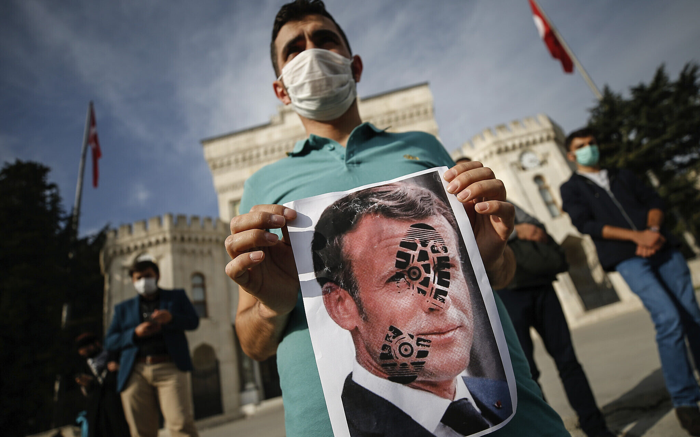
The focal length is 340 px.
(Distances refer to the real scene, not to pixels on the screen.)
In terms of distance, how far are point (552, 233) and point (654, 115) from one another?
12.2 meters

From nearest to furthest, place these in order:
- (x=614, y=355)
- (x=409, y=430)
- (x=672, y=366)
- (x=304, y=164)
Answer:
(x=409, y=430) → (x=304, y=164) → (x=672, y=366) → (x=614, y=355)

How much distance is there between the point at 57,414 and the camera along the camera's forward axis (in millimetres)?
12570

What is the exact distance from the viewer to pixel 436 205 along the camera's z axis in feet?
2.98

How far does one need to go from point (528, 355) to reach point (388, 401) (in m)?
2.35

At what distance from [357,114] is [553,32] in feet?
68.2

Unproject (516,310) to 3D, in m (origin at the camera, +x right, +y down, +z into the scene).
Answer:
(1.35, 0.74, 2.73)

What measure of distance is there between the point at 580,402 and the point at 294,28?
291cm

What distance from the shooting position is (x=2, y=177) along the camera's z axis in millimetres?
16891

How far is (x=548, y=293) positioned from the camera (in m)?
2.78

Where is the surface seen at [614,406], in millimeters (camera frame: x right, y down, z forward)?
(2176, 1550, 2777)

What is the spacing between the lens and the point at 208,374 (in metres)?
13.9

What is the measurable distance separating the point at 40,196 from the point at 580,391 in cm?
2353

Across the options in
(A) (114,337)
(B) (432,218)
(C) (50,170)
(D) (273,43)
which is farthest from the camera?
(C) (50,170)

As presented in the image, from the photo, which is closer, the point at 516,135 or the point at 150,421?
the point at 150,421

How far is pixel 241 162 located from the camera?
18891 millimetres

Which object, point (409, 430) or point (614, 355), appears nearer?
point (409, 430)

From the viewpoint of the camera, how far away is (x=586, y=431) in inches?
89.8

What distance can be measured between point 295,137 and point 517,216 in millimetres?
16848

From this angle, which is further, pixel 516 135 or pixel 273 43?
pixel 516 135

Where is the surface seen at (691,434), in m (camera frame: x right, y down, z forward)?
(2.04, 1.29, 2.01)

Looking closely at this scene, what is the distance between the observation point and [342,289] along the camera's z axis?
0.86 m

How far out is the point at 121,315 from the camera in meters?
3.40
